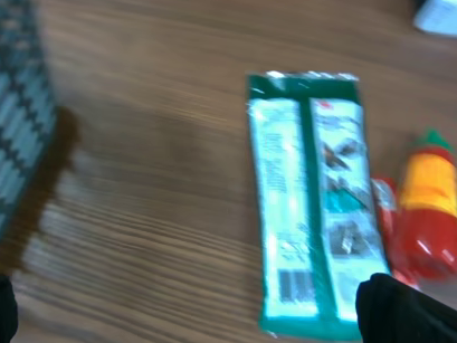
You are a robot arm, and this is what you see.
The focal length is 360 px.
Counting only the direction the gripper points, the package at pixel <323, 255> is ahead of the jaw tips by 21 centimeters.
The distance from the fingertips to the barcode at pixel <294, 279> is 28 centimeters.
